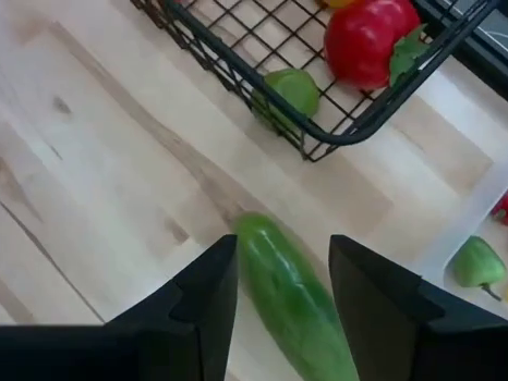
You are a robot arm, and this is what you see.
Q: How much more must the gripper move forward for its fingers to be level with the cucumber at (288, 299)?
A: 92 millimeters forward.
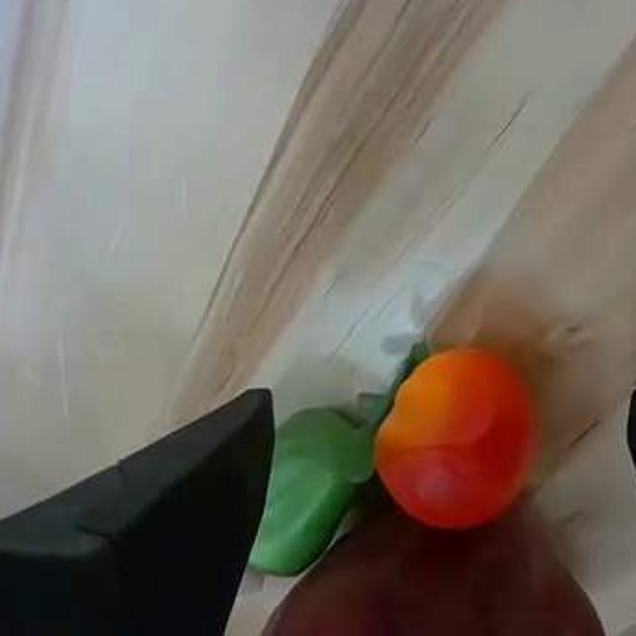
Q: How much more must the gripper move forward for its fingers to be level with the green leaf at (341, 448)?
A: 14 millimeters forward.
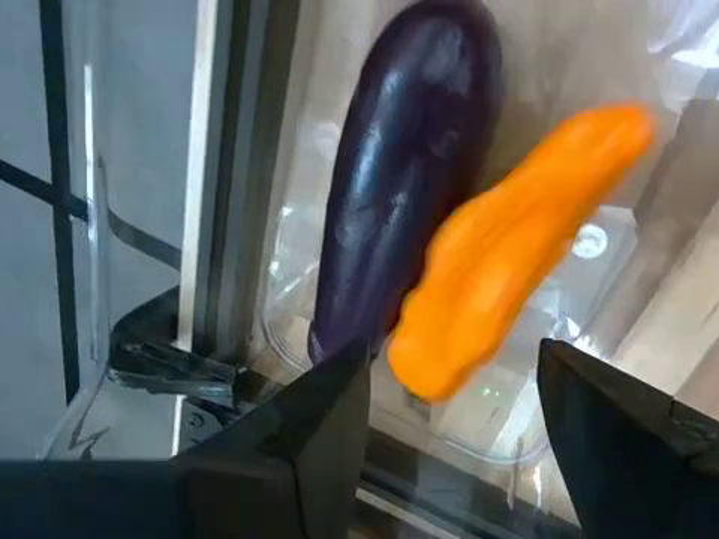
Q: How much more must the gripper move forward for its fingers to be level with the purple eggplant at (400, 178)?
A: 49 millimeters forward.
